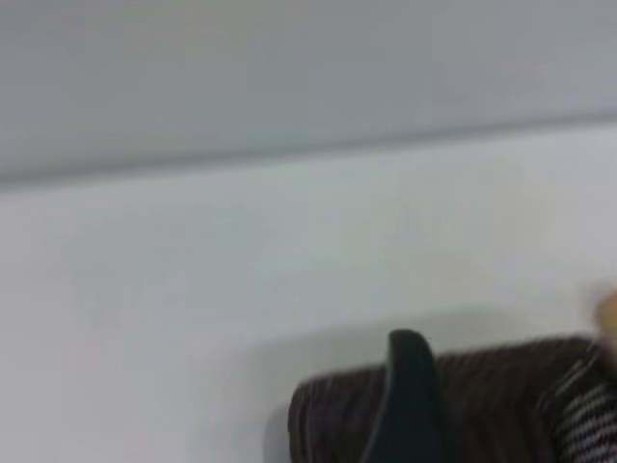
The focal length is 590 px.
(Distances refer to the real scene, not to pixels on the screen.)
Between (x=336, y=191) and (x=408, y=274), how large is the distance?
5.13 inches

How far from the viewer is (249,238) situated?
64.9 centimetres

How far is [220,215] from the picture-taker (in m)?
0.657

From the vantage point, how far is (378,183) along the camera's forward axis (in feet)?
2.355

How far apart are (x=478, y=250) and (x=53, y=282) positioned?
464mm

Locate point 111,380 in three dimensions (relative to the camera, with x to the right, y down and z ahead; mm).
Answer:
(-192, 134, 561)

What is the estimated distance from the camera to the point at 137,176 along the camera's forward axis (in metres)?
0.666

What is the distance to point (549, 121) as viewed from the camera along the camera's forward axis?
0.798 metres

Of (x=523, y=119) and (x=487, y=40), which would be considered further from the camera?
(x=523, y=119)

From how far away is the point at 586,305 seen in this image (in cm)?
68.1

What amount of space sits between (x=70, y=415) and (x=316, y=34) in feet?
1.349

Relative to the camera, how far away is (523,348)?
1.646 ft

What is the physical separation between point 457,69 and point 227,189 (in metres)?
0.285

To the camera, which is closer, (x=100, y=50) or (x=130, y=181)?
(x=100, y=50)

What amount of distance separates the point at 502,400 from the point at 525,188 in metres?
0.313

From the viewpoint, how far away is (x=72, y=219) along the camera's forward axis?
625 millimetres

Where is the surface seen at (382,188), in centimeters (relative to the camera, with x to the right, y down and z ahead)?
(8.1, -6.1, 71.6)

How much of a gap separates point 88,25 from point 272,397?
36.7 cm

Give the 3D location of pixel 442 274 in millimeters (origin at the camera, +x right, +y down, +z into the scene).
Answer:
(145, 41, 671)

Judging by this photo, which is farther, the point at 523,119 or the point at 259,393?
the point at 523,119

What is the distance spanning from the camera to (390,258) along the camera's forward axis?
669 millimetres
